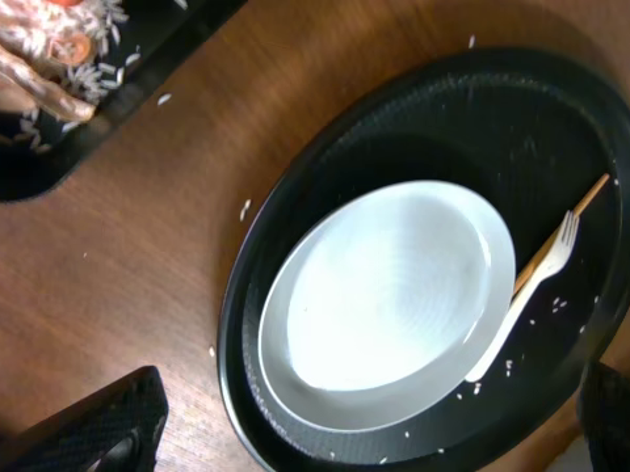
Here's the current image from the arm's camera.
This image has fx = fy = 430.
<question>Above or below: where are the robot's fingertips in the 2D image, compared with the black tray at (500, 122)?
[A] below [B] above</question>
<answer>[A]</answer>
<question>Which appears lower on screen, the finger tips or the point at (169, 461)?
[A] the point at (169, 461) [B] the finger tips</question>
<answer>[A]</answer>
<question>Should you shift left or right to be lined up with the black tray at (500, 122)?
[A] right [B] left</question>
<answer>[A]</answer>
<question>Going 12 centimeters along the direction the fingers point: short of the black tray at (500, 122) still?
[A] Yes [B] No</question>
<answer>[A]</answer>
